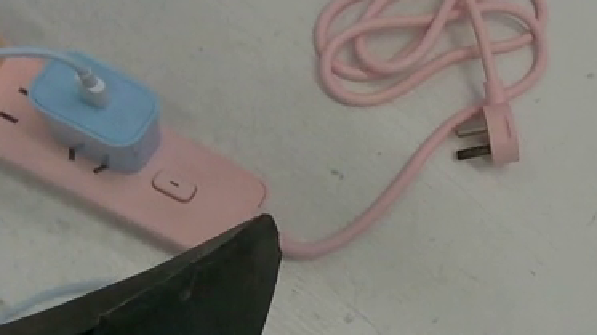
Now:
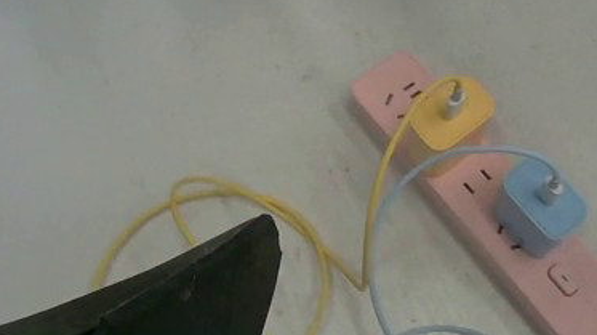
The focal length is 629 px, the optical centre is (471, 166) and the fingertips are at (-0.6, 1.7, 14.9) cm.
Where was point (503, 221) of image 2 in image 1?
[71, 144]
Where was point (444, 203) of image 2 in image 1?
out of view
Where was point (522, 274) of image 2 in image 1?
[121, 197]
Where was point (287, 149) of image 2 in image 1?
out of view
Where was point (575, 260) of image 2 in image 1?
[181, 159]
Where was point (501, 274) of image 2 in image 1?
[96, 206]
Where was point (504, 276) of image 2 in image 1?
[99, 207]
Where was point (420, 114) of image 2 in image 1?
out of view
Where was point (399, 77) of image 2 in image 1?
out of view
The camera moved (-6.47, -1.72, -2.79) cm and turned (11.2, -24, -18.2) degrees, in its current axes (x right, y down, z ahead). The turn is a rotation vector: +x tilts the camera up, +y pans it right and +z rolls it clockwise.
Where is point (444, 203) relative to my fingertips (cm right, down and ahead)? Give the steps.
Match in image 1: out of view, so can't triangulate
Depth ~ 34.7 cm
Right of the camera = (x - centre x) * depth / focal length = (444 - 471) * 34.7 / 629 = -1.5 cm
Down from the camera = (y - centre y) * depth / focal length = (203 - 166) * 34.7 / 629 = 2.0 cm
From the fingertips = (right, down, depth) - fingertips = (-1.5, 2.0, 34.7) - (-0.6, 1.7, 14.9) = (-0.9, 0.3, 19.8) cm
Between the fingers? no
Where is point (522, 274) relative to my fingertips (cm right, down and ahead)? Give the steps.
Match in image 1: (121, 197)
Lens distortion: small
With the camera's turn undone = (121, 197) rotated by (-11.2, 24, 18.2) degrees = (398, 250)
Shift in x = 398 - 522 = -124 px
Pixels from centre = 398 - 471 = -73 px
Depth = (focal length * move right - pixels from centre * move ahead) / shift = (629 * (-6.47) - (-73) * (-2.79)) / (-124) = (-4069.63 - 203.67) / (-124) = -4273.3 / (-124) = 34.5 cm
Right of the camera = (x - centre x) * depth / focal length = (522 - 471) * 34.5 / 629 = 2.8 cm
Down from the camera = (y - centre y) * depth / focal length = (274 - 166) * 34.5 / 629 = 5.9 cm
From the fingertips = (right, down, depth) - fingertips = (2.8, 5.9, 34.5) - (-0.6, 1.7, 14.9) = (3.4, 4.2, 19.6) cm
Between the fingers? no
